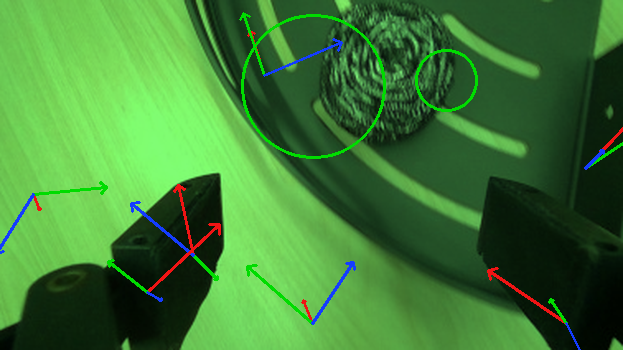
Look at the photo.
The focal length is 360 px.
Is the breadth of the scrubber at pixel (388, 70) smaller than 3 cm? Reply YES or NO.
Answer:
NO
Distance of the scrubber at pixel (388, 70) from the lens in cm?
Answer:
15.5
